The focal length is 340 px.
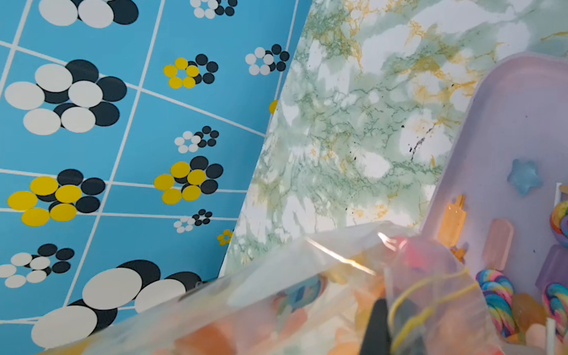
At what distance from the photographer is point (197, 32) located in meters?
0.544

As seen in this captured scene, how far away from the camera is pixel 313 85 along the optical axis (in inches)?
17.14

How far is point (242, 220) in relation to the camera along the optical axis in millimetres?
586

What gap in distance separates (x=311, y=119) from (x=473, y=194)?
249 mm

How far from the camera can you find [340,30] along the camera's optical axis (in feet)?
1.286

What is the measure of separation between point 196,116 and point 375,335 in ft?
1.832

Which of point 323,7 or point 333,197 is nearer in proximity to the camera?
point 333,197

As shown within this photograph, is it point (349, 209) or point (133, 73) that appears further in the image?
point (133, 73)

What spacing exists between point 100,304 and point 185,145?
28.8cm

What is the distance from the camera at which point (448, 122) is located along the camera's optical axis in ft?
0.774

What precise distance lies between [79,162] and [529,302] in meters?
0.589

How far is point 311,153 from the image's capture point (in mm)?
417

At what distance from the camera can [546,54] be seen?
17.1 centimetres

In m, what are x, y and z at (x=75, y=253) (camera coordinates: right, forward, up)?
(-0.298, 0.647, -0.099)

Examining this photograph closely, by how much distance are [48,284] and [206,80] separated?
0.367 m

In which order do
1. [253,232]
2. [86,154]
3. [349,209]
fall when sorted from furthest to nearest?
[86,154]
[253,232]
[349,209]

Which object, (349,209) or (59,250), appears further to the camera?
(59,250)

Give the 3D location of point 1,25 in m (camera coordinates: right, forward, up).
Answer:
(-0.317, 0.486, 0.172)

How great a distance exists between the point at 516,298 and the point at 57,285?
0.669m

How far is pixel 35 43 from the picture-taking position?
504 millimetres

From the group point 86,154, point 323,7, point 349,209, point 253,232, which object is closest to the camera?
point 349,209

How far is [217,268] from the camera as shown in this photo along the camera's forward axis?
0.748 m

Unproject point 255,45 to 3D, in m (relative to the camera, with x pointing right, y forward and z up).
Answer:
(-0.043, 0.574, 0.205)
